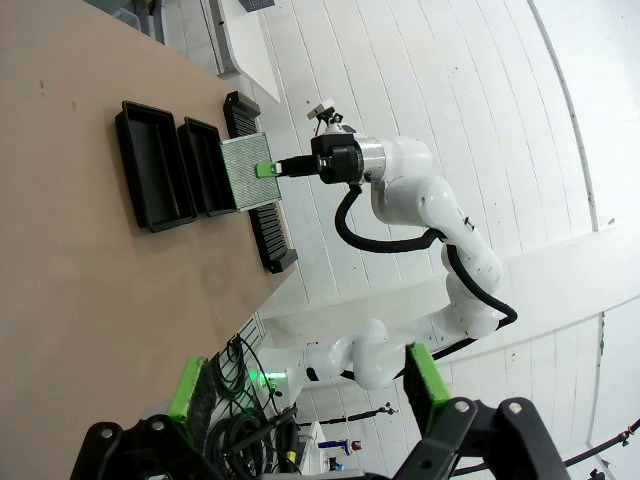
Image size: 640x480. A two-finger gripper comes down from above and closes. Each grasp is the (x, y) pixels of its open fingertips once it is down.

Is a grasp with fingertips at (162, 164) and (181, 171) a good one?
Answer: Yes

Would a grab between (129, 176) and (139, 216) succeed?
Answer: No

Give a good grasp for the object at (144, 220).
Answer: [[155, 215], [161, 242]]

